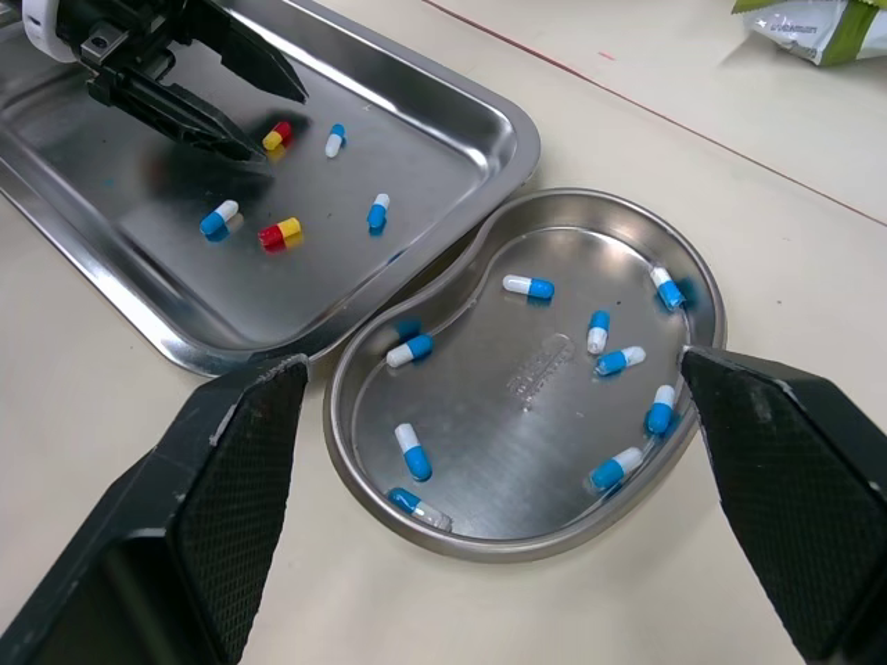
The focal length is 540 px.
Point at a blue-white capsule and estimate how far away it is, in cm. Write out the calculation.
Position in the image: (420, 345)
Opposite edges: (387, 363), (431, 340)
Size in pixels = √((431 − 387)² + (363 − 340)²) = 50 px
True size ≈ 2.0 cm
Depth = focal length × true size / size in pixels = 540 × 2.0 / 50 = 21.6 cm
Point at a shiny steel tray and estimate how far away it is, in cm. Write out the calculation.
Position in the image: (121, 197)
Opposite edges: (22, 211), (539, 150)
Size in pixels = √((539 − 22)² + (211 − 150)²) = 521 px
True size ≈ 23.7 cm
Depth = focal length × true size / size in pixels = 540 × 23.7 / 521 = 24.6 cm
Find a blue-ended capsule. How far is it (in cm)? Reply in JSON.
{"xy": [663, 402], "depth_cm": 20.8}
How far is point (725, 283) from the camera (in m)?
0.243
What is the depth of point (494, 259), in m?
0.244
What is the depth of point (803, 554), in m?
0.068
